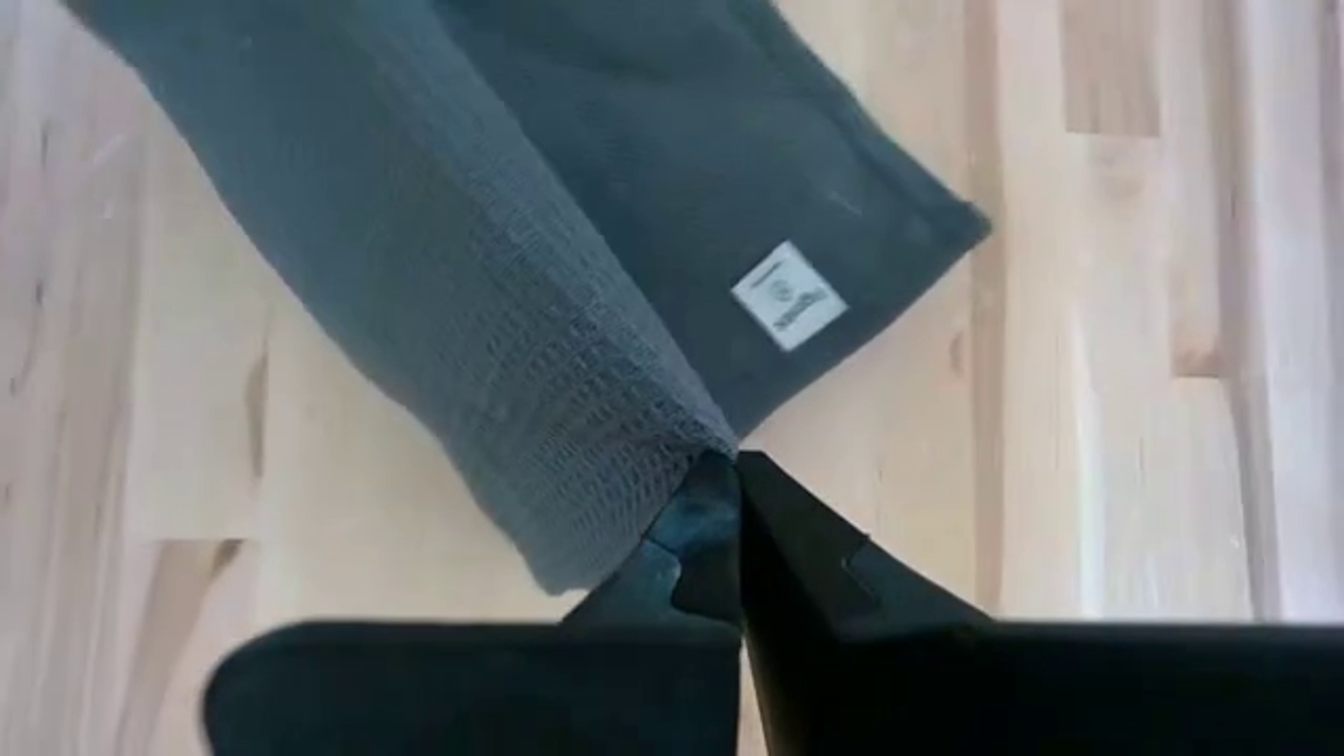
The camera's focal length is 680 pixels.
[request] How much jaw opening does the small white tag require? In millimeters, please. Roughly is fine. Just the number.
[reply] 32
